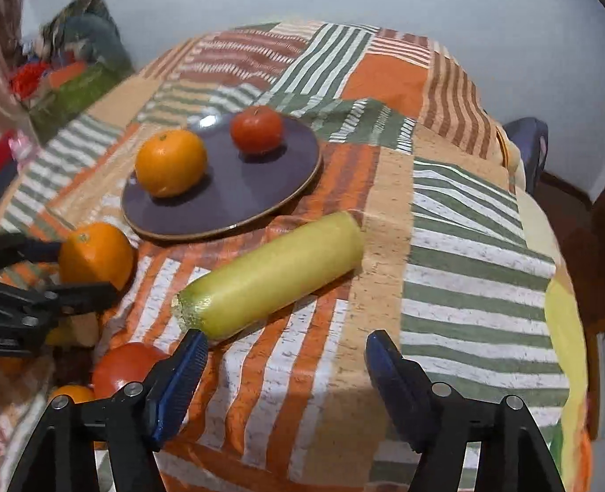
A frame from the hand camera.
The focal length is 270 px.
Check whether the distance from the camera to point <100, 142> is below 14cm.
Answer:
No.
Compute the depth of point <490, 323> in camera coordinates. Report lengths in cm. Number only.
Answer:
14.5
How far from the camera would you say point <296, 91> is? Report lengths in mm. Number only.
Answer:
349
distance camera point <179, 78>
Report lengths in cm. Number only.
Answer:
36.6
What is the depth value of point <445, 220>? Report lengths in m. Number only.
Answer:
0.182
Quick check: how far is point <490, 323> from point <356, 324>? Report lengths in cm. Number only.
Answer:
9.4
